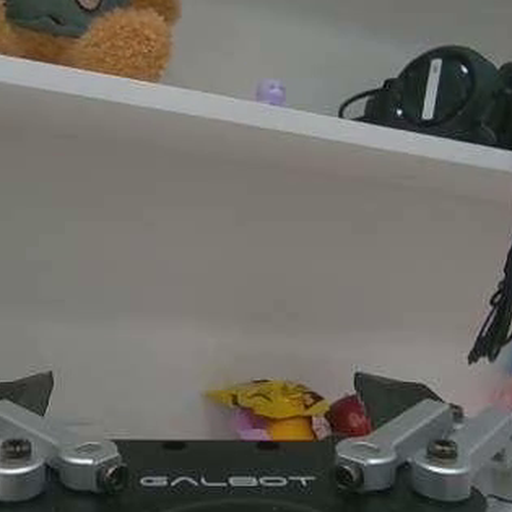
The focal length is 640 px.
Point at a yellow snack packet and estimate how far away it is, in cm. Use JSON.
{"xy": [277, 400], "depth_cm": 66.2}
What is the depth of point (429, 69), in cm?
59.2
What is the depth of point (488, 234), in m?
0.841
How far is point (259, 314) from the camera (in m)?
0.753
